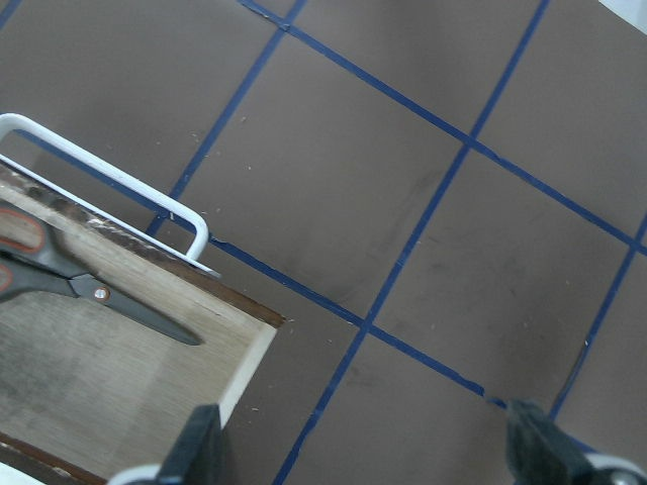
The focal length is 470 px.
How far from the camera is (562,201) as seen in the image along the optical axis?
53.6 cm

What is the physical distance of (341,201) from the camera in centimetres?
50.3

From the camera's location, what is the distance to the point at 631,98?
55.2cm

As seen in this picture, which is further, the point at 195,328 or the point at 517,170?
the point at 517,170

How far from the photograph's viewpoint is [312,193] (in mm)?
499

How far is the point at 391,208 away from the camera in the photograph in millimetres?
509

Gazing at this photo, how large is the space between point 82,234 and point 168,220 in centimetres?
17.4

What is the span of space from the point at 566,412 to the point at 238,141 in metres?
0.469

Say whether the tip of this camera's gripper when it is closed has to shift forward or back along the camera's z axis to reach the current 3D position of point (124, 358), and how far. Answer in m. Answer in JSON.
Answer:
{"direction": "forward", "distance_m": 0.186}

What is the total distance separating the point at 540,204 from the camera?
1.745ft

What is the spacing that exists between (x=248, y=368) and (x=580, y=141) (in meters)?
0.462

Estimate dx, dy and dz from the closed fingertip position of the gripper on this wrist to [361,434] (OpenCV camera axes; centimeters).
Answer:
(2.6, 14.3, 33.4)

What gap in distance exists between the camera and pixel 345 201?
0.503 m

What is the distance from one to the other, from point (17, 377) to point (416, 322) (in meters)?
0.363

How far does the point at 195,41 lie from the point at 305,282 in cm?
27.7

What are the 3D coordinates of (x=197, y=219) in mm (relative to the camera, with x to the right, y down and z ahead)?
(-90, -17, 333)

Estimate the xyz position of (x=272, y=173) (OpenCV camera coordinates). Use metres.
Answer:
(-0.055, -0.075, 0.495)

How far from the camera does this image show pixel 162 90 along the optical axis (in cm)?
48.4

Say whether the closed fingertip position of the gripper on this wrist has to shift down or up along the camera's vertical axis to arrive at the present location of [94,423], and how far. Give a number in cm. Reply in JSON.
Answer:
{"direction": "down", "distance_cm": 7.3}

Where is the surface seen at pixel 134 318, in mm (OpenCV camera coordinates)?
(-140, 55, 346)

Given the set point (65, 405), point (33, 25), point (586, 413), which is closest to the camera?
point (65, 405)

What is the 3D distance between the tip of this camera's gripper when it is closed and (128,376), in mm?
246

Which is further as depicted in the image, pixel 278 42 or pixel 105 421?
pixel 278 42

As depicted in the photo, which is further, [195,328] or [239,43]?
[239,43]

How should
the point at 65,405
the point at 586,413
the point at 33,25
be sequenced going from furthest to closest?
the point at 586,413 > the point at 33,25 > the point at 65,405

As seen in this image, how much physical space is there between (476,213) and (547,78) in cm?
18.1

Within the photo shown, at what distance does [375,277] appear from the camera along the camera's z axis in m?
0.504
